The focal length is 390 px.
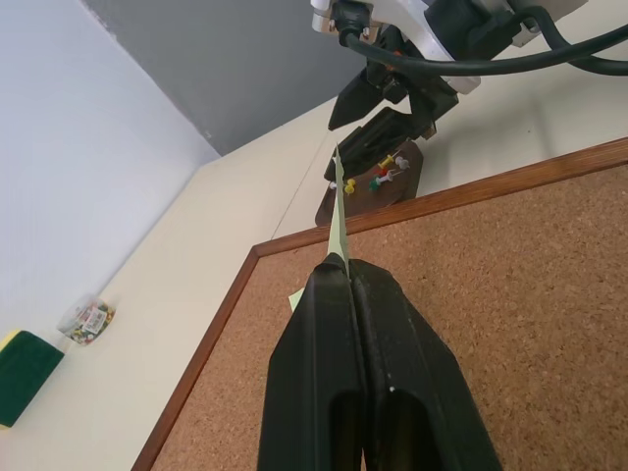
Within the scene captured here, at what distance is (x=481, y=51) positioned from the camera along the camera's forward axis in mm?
214

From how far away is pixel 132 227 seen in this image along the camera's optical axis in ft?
2.428

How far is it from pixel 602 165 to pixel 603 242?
0.168 ft

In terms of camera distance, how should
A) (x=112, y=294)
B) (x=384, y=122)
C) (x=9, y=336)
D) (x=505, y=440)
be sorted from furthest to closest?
(x=112, y=294), (x=9, y=336), (x=384, y=122), (x=505, y=440)

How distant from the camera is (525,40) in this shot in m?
0.214

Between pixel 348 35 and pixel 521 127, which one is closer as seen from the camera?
pixel 348 35

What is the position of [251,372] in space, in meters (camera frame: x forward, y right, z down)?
(0.239, -0.038, 0.083)

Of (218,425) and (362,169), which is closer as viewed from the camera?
(218,425)

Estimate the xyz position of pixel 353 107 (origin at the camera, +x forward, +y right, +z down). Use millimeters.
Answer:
(299, 31, -102)

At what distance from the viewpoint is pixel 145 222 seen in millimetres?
763

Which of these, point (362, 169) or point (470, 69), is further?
point (362, 169)

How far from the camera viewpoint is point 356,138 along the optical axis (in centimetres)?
29.5

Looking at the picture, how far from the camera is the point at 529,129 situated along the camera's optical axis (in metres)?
0.270

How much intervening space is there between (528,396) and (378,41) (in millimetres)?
208

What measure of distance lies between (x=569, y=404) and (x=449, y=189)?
5.54 inches

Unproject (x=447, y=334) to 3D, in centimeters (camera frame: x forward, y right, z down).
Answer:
(17.5, 6.1, 4.3)

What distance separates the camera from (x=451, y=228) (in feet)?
0.724

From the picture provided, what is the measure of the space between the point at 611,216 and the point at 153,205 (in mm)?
771

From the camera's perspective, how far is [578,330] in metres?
0.142

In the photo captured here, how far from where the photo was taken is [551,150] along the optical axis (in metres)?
0.244

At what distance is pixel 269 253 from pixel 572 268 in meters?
0.233

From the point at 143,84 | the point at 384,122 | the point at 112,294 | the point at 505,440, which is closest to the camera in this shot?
the point at 505,440

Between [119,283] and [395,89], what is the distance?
0.533 meters
